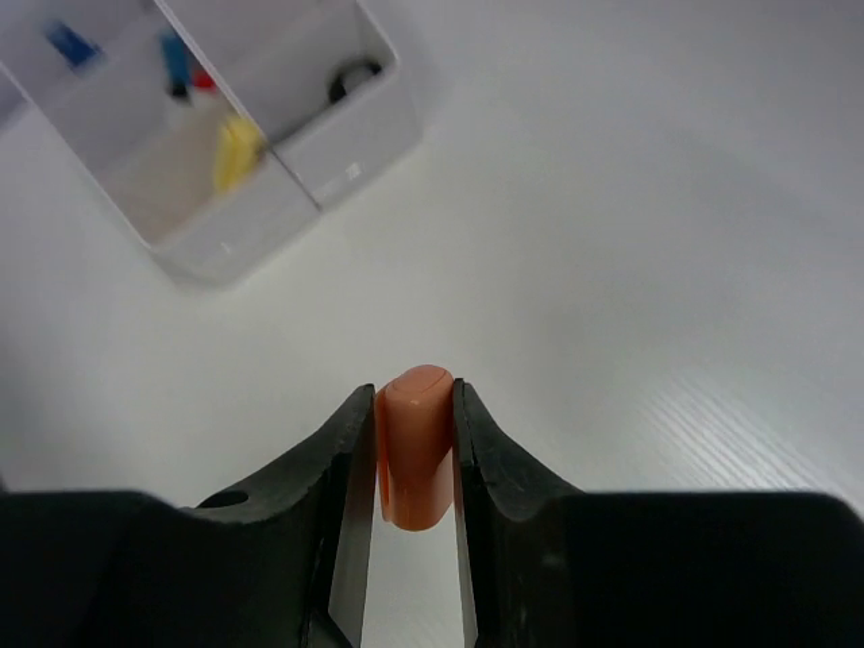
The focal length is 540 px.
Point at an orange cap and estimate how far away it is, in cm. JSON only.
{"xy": [415, 405], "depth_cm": 13.1}
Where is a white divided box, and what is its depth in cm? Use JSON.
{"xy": [274, 54], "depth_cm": 30.8}
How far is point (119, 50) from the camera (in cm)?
30.4
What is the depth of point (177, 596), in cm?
4.1
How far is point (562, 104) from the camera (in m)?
0.356
